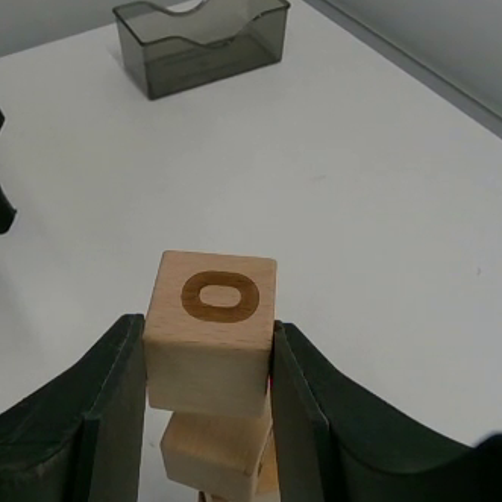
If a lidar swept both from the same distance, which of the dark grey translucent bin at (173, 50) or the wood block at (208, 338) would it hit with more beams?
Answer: The dark grey translucent bin.
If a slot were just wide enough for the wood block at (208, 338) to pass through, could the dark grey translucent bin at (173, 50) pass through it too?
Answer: No.
